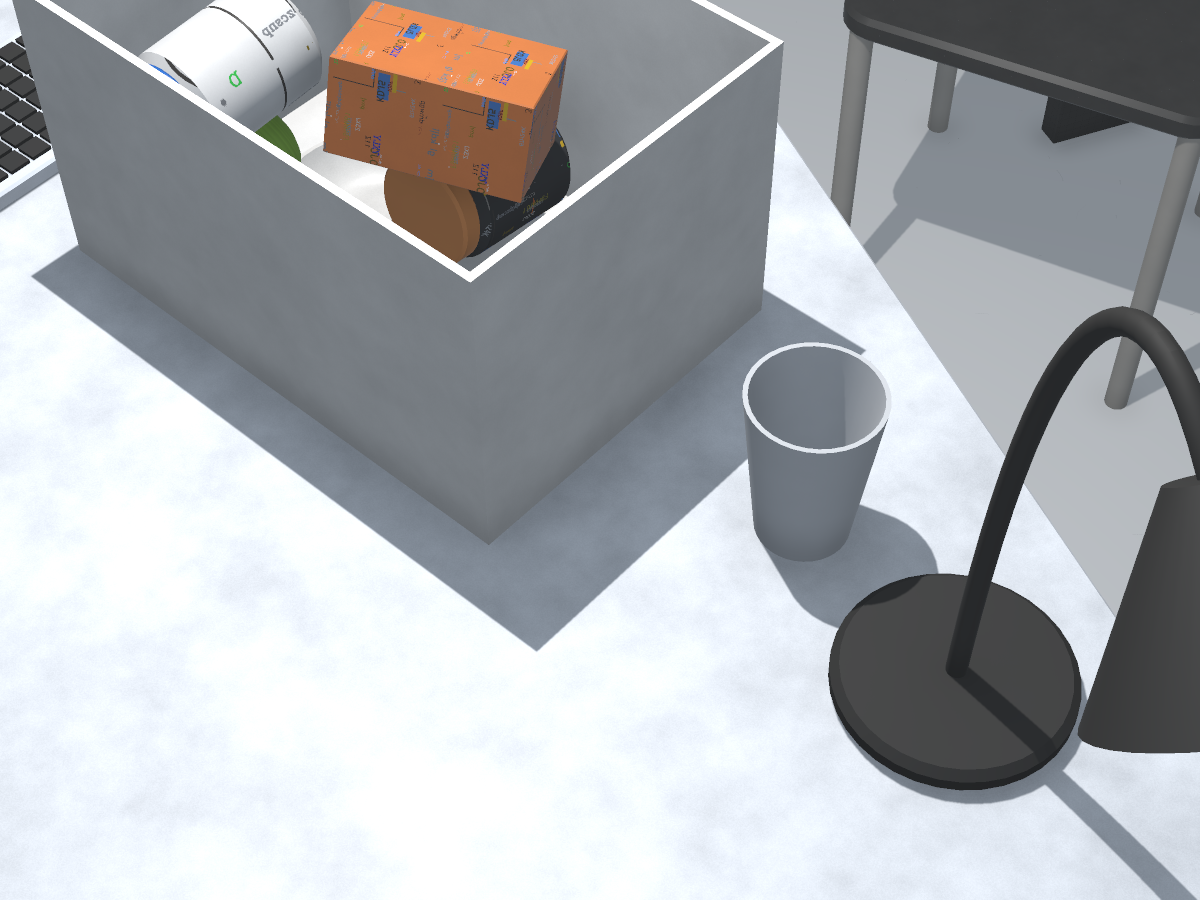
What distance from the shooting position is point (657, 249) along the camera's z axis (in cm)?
118.3

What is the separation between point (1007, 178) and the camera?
2.761m

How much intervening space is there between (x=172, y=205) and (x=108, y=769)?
13.57 inches

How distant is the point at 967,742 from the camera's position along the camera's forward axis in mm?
1102

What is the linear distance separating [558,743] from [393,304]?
258 mm

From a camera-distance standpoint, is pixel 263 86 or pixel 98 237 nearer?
pixel 263 86

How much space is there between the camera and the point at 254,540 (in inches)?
47.81

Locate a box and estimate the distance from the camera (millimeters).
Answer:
[443, 100], 1205 millimeters

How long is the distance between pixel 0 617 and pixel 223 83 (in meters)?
0.344

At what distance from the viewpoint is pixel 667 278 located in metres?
1.211

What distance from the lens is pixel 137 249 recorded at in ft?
4.294

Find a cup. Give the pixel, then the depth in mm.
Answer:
[811,415], 1197 mm

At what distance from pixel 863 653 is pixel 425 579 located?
0.259m

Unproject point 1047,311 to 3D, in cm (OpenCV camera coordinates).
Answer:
(57.1, -17.7, 259.9)

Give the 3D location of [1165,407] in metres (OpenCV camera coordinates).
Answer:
(0.692, -0.052, 2.493)

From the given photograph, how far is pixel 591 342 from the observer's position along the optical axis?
117.9 centimetres

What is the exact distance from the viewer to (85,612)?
1181mm

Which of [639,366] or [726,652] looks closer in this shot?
[726,652]
